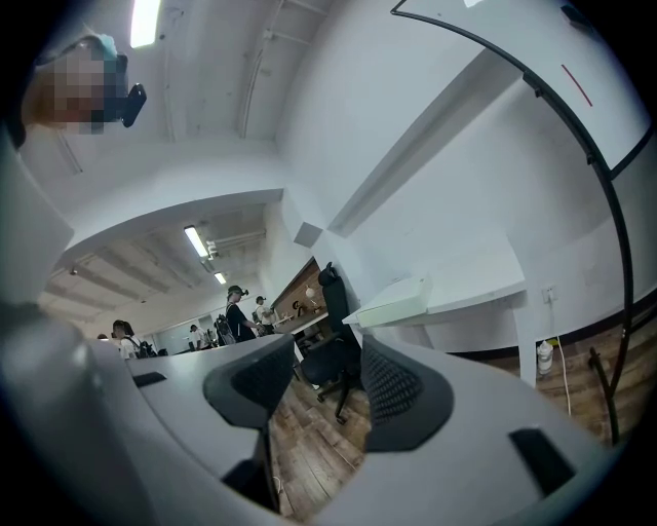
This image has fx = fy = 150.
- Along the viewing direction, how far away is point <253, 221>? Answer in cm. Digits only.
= 350
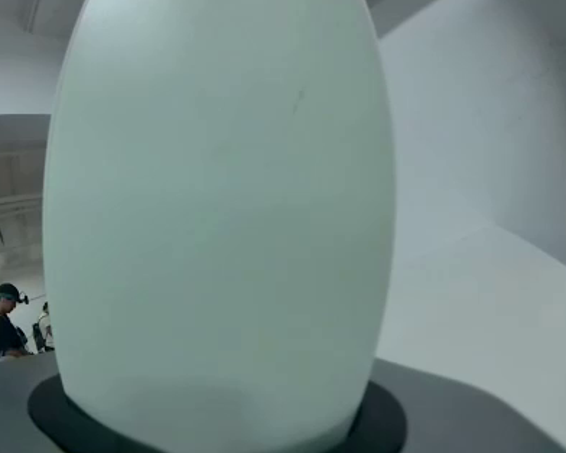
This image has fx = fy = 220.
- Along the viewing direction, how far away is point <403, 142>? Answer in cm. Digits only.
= 58
